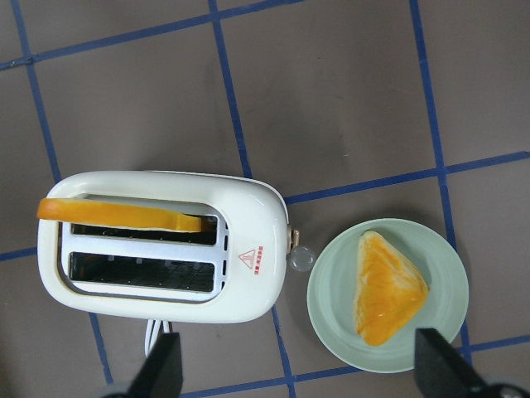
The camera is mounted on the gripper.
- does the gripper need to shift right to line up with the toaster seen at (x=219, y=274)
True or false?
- False.
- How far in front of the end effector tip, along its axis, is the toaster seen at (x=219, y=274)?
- 180 millimeters.
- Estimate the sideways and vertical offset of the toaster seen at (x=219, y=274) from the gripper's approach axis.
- 55 millimeters left / 25 millimeters down.
